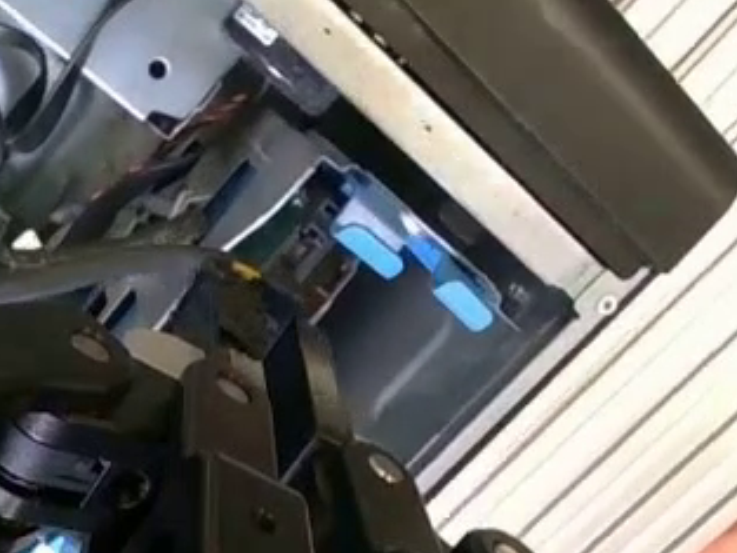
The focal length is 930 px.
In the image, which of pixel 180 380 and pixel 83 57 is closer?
pixel 180 380

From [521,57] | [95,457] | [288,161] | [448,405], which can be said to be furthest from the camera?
[448,405]

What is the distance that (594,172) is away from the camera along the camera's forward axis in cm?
20.5

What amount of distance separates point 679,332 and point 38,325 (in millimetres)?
386

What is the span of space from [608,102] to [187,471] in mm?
138

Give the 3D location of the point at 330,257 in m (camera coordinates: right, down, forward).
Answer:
(-0.009, -0.004, 0.205)

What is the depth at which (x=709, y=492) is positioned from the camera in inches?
19.50

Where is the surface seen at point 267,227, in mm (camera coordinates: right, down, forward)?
(-23, -11, 210)

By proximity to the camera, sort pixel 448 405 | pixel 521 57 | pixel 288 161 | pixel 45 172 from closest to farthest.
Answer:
pixel 521 57 < pixel 288 161 < pixel 448 405 < pixel 45 172

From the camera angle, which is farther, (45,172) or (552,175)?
(45,172)

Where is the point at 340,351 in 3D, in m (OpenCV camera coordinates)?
(-0.009, 0.023, 0.288)

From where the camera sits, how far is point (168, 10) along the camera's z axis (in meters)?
0.233

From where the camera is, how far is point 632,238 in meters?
0.213

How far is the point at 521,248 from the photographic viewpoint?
207 millimetres

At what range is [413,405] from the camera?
0.249m

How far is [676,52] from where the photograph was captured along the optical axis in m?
0.394

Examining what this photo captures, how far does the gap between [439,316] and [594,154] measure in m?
0.076

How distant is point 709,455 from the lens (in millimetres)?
483

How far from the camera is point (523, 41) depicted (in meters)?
0.191

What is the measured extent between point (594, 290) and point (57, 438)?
0.146 m

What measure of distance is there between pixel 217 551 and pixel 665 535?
0.462 m

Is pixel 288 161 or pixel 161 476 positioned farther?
pixel 288 161

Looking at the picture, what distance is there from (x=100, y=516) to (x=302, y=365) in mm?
47
